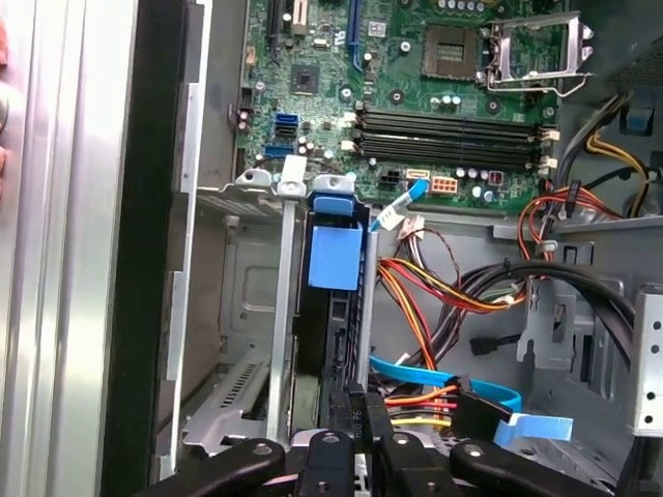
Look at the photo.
How much distance lies between point [327, 41] and point [335, 350], point to point in m? Roughly is fine. Leave out the unit.
Answer:
0.25
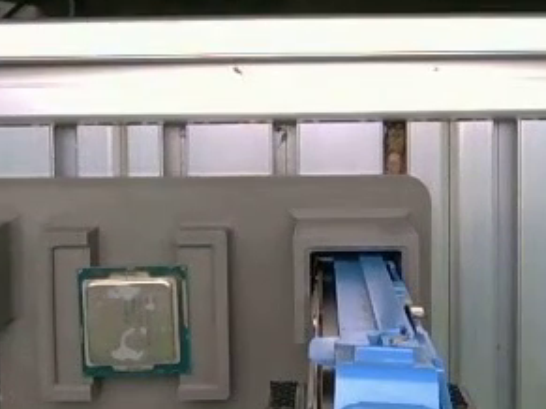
How much distance lies between point [419, 346] and point [359, 370], point to point in m? Roughly is fine. Leave out the unit.
Answer:
0.02
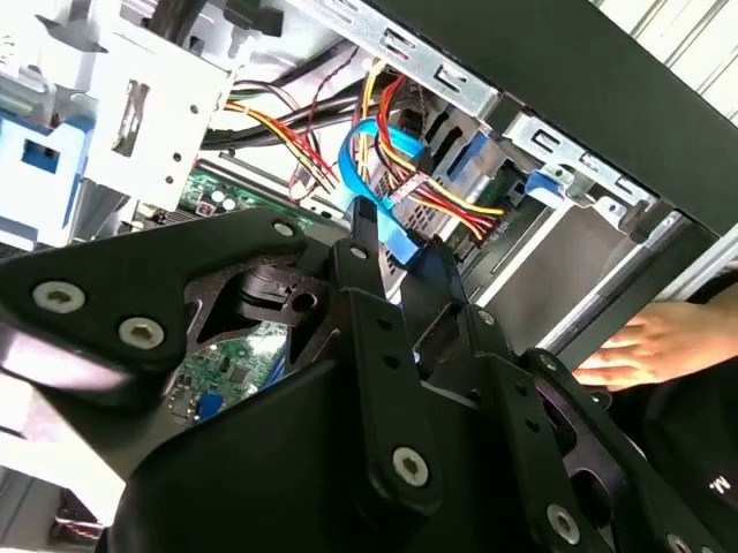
How much distance lies between point [685, 197] and point [67, 177], point to point in m? Roughly is fine. Leave out the unit.
Answer:
0.25
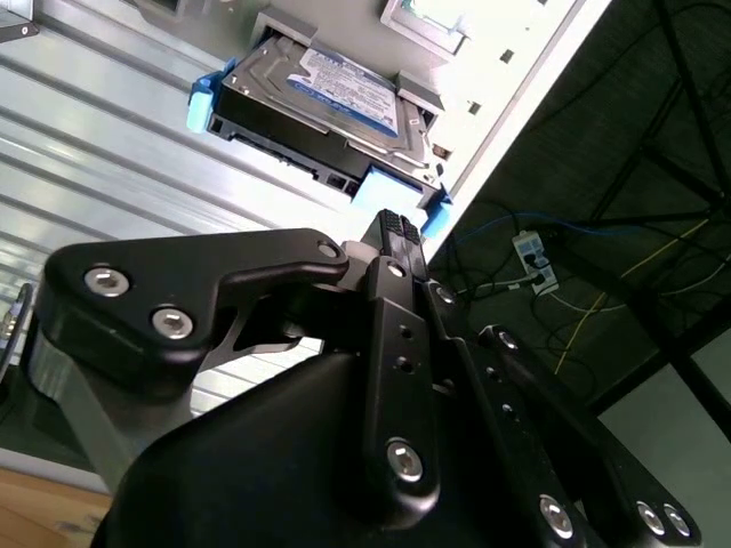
How much distance lies between point [571, 364] and point [233, 299], point to point in m? Roughly is fine. Leave out the unit.
Answer:
1.75
